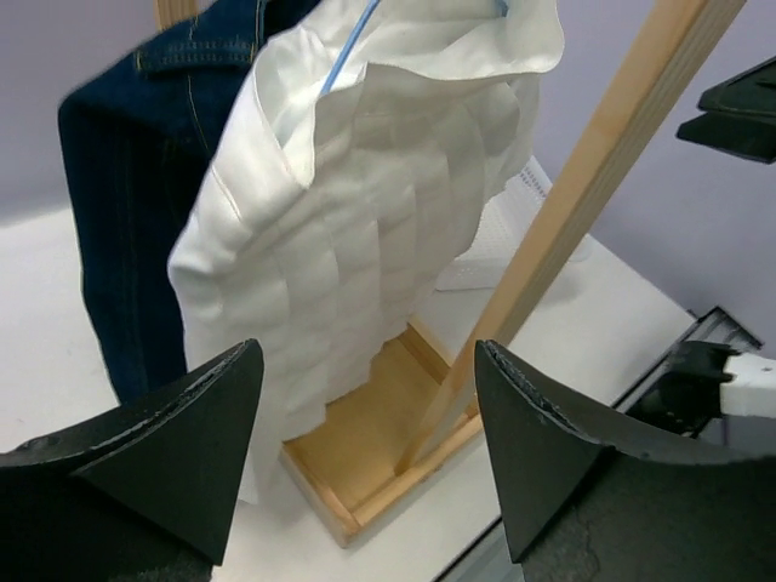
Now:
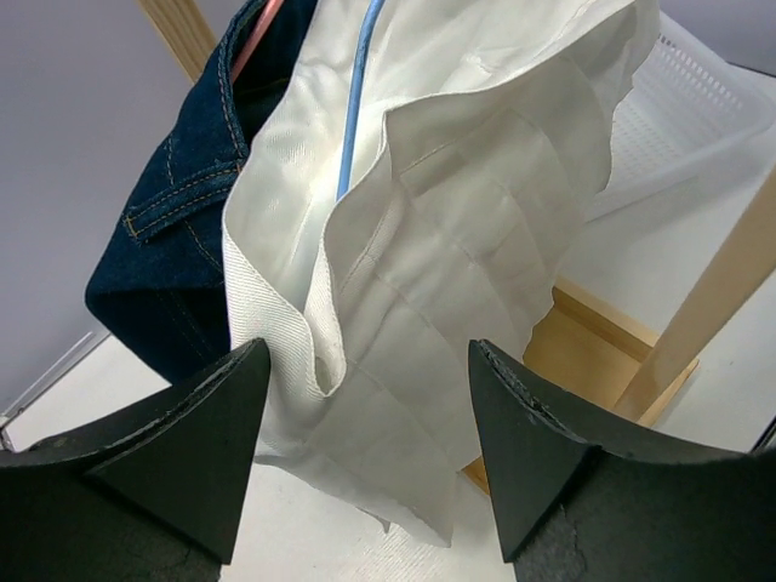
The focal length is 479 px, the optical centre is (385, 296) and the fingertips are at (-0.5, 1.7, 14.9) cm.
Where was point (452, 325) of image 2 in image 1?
[346, 263]
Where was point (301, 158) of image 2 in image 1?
[290, 72]
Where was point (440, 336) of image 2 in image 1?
[336, 265]
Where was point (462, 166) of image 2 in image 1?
[388, 148]
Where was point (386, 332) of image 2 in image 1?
[303, 234]
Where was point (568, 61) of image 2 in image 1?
[473, 119]
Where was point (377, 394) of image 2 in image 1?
[278, 282]
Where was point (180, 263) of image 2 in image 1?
[164, 106]
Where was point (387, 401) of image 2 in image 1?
[280, 296]
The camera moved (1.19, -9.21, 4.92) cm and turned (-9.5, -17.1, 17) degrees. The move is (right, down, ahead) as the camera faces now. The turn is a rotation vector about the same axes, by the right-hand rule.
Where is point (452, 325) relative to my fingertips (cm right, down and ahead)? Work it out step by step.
Match in image 1: (346, 263)
Lens distortion: small
With the camera's turn undone = (346, 263) rotated by (9.5, 17.1, -17) degrees = (469, 173)
Shift in y = 173 - 325 = -152 px
Pixels from centre = 173 - 296 = -123 px
Depth = (focal length · move down - pixels from centre · move ahead) / shift = (479 · (-9.21) - (-123) · 4.92) / (-152) = (-4411.59 - (-605.16)) / (-152) = -3806.43 / (-152) = 25.0 cm
Right of the camera = (x - centre x) · depth / focal length = (452 - 385) · 25.0 / 479 = 3.5 cm
Down from the camera = (y - centre y) · depth / focal length = (325 - 296) · 25.0 / 479 = 1.5 cm
From the fingertips = (right, down, depth) - fingertips = (3.5, 1.5, 25.0) - (-0.5, 1.7, 14.9) = (4.0, -0.2, 10.1) cm
Between the fingers? no
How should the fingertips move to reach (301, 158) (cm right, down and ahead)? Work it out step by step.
Match in image 1: (290, 72)
Lens distortion: small
With the camera's turn undone = (290, 72) rotated by (9.5, 17.1, -17) degrees = (354, -3)
Shift in y = -3 - 158 = -161 px
Pixels from centre = -3 - 296 = -299 px
Depth = (focal length · move down - pixels from centre · move ahead) / shift = (479 · (-9.21) - (-299) · 4.92) / (-161) = (-4411.59 - (-1471.08)) / (-161) = -2940.51 / (-161) = 18.3 cm
Right of the camera = (x - centre x) · depth / focal length = (301 - 385) · 18.3 / 479 = -3.2 cm
Down from the camera = (y - centre y) · depth / focal length = (158 - 296) · 18.3 / 479 = -5.3 cm
From the fingertips = (right, down, depth) - fingertips = (-3.2, -5.3, 18.3) - (-0.5, 1.7, 14.9) = (-2.7, -7.0, 3.4) cm
Between the fingers? no
